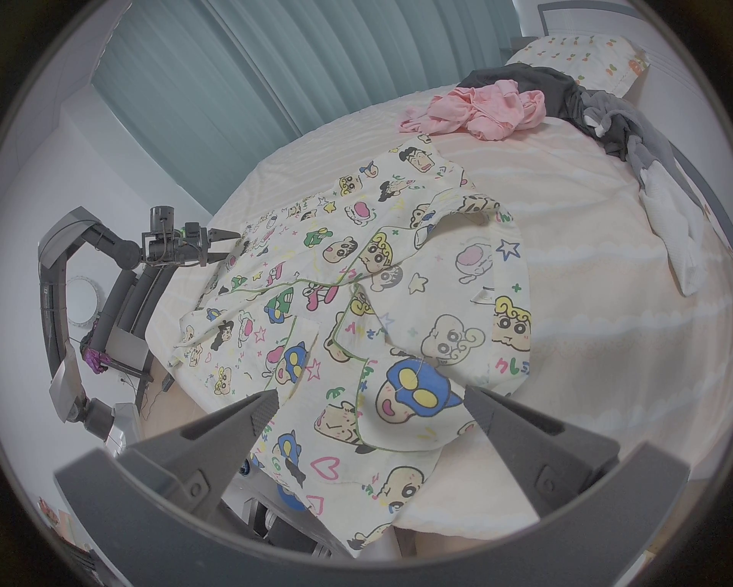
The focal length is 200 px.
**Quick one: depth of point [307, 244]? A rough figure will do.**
It's about 12 in away.

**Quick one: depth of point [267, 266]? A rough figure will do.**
It's about 13 in away.

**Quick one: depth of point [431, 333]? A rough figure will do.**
It's about 6 in away.

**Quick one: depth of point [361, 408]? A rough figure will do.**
It's about 5 in away.

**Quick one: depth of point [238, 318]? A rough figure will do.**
It's about 11 in away.

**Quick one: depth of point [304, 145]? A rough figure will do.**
It's about 33 in away.

